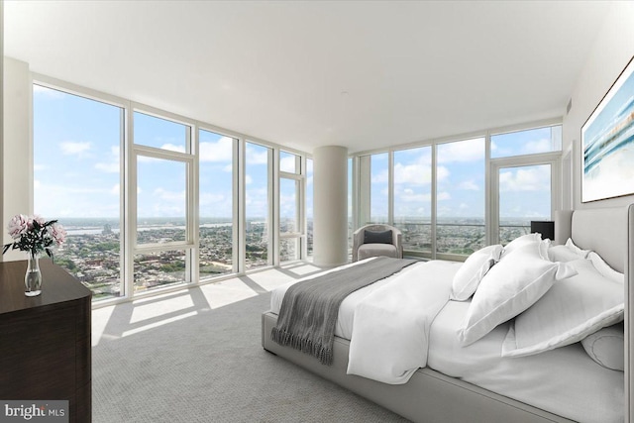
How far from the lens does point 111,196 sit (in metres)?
3.65

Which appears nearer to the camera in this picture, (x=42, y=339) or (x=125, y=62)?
(x=42, y=339)

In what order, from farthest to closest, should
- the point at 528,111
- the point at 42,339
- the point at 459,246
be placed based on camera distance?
the point at 459,246, the point at 528,111, the point at 42,339

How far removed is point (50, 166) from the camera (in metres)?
3.16

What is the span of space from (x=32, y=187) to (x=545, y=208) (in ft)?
23.3

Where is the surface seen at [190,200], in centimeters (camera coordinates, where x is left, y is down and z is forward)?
(206, -18, 449)

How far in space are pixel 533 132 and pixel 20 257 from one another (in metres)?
7.23

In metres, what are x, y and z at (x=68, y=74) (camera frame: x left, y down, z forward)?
(2.75, -1.52, 3.05)

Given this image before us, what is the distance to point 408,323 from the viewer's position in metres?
1.54

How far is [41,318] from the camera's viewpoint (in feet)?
3.08

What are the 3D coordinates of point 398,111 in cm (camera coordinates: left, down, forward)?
(-123, -151, 415)

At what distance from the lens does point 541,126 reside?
181 inches

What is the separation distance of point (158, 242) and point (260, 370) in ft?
9.58

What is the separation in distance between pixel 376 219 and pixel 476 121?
9.52ft

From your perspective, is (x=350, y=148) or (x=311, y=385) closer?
(x=311, y=385)

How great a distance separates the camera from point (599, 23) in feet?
7.32

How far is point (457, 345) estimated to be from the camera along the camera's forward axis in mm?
1417

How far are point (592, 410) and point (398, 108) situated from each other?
3.75 meters

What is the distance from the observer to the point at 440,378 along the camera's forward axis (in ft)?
4.71

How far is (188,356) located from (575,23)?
4196 millimetres

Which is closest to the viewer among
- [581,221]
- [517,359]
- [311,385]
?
[517,359]

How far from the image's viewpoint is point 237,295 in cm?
398

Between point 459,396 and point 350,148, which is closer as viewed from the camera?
point 459,396
